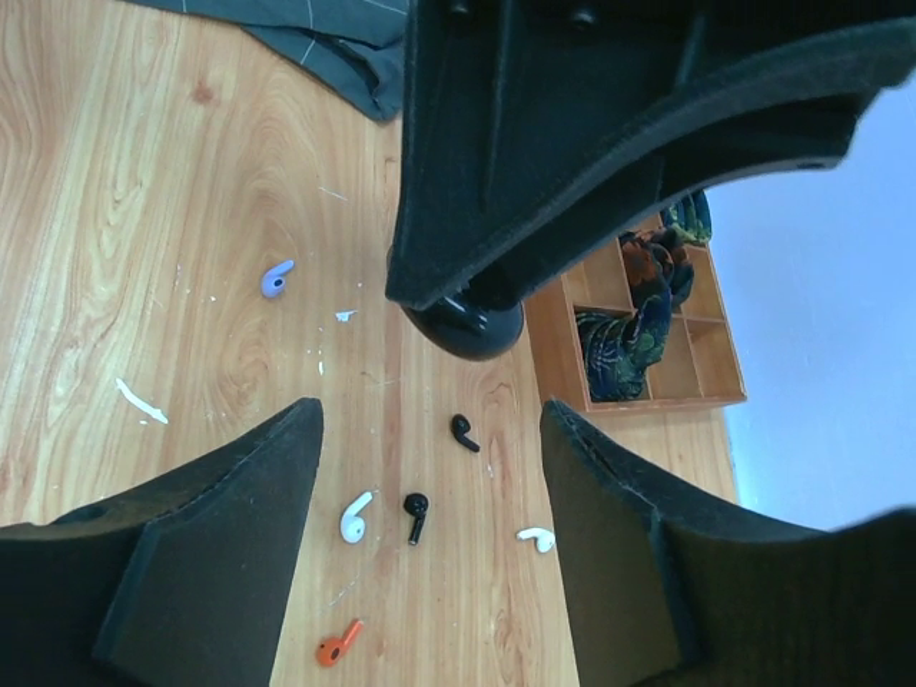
Would the gripper still be short of the white earbud located at [351, 523] after advancing 100 mm in the direction it points? (Y/N)
N
Is the black earbud located at [460, 422] located at the right of the gripper, in this picture? (Y/N)
Y
find the forward offset of the black earbud located at [460, 422] from the fingertips along the gripper's axis
Report lengths in mm.
137 mm more.
